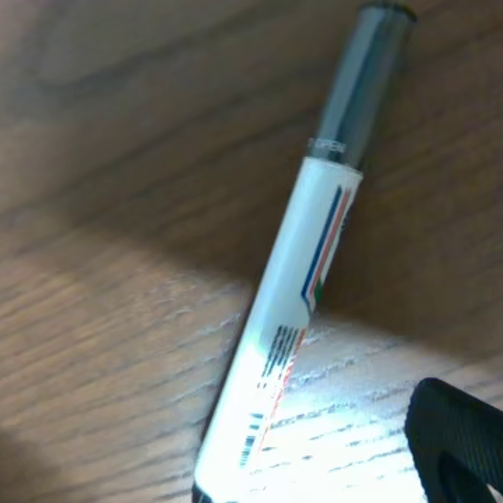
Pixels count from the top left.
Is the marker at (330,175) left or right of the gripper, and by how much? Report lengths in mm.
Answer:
right: 33
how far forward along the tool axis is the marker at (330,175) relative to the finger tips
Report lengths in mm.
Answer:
35
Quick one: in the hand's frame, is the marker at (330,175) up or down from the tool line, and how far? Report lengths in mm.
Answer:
up: 42
